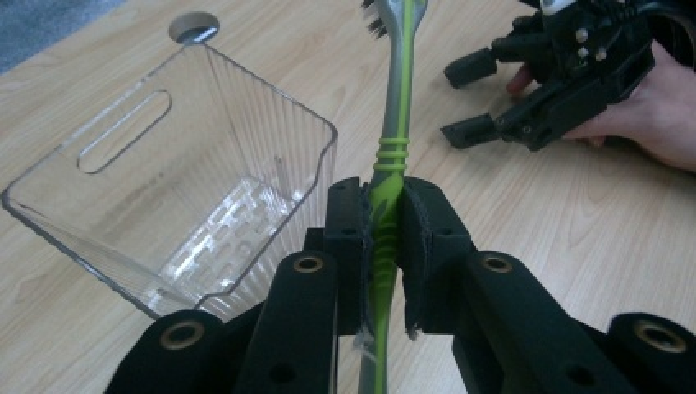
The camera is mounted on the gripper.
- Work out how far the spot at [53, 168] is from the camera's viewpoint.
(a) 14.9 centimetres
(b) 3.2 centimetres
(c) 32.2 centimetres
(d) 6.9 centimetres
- a
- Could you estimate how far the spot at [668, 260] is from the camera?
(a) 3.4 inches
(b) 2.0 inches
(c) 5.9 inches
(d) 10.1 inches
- d
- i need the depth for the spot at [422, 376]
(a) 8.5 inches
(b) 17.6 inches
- a
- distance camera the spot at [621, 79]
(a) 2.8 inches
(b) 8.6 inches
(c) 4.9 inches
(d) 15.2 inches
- b
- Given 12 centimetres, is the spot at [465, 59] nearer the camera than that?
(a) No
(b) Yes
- a
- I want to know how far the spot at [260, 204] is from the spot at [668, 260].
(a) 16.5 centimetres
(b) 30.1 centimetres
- b
